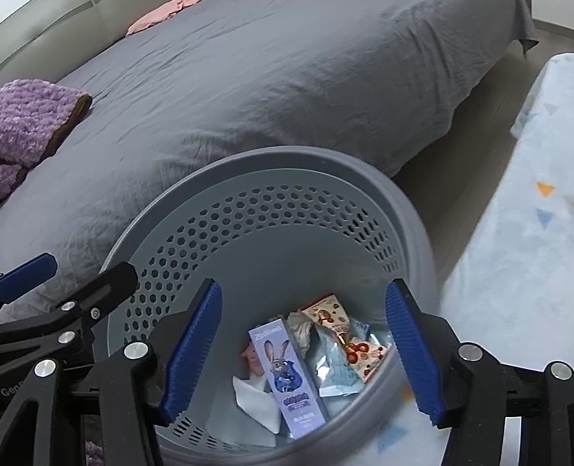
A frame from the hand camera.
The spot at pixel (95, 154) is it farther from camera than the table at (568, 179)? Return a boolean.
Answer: true
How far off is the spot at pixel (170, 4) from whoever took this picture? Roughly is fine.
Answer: 63 inches
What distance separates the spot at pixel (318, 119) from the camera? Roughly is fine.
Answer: 17 inches
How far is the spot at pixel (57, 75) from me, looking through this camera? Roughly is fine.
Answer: 60 inches
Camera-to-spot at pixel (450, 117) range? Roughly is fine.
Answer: 25 inches
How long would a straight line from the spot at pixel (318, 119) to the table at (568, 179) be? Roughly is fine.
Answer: 13 inches
